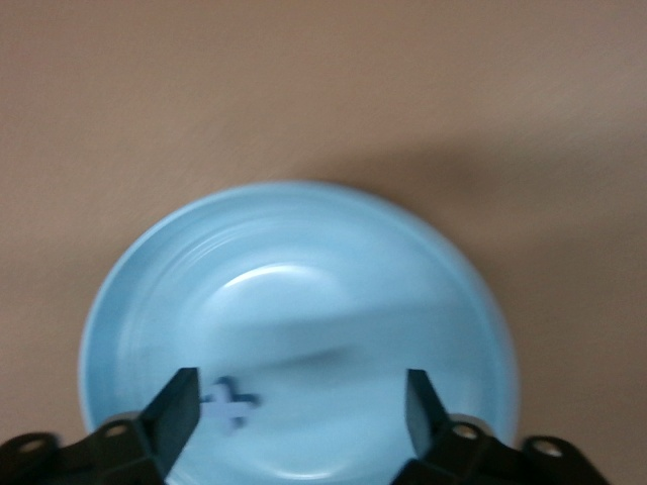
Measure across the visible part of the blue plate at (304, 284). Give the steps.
Actual size: about 20.3 cm
Edge pixels: (84, 333), (509, 333)
Apparent size = 509 - 84 = 425 px
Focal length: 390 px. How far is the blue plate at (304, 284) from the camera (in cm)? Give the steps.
Depth = focal length * actual size / apparent size = 390 * 20.3 / 425 = 18.6 cm
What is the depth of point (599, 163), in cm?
17.9
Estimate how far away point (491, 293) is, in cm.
19.1
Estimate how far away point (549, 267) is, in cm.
18.8
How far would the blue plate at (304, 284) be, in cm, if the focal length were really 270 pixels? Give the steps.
Depth = focal length * actual size / apparent size = 270 * 20.3 / 425 = 12.9 cm
